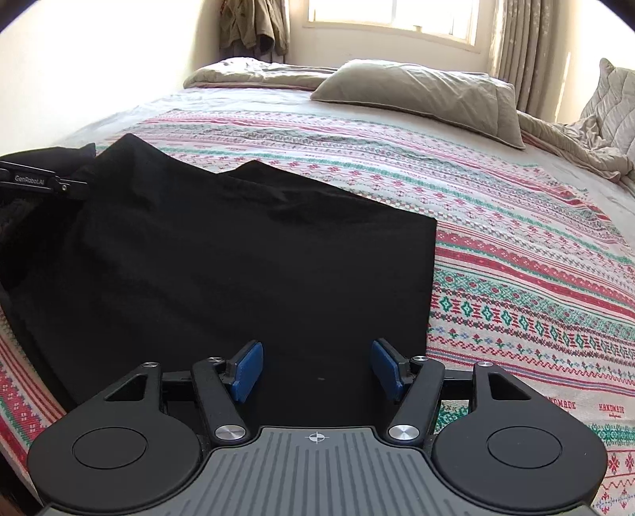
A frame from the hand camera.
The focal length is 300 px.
Query: The striped bedspread at (516, 246) vs point (181, 273): is the first one farther from the camera? Format: JSON
Result: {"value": true}
Query: Which is closer: point (162, 358), point (561, 230)? Format: JSON
Result: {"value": "point (162, 358)"}
Query: Point (363, 401) is how far from the camera, in inches? Format: JSON
Result: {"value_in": 5.2}
Query: Depth reading at point (480, 386), in inches? Format: JSON
Result: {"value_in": 2.8}
Query: Estimate the distance from the camera to point (268, 254). I need it in inches. Format: JSON
Result: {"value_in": 8.9}
Query: In the actual world, the striped bedspread at (516, 246) is how far from point (268, 254), in inches? Format: JSON
Result: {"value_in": 10.3}
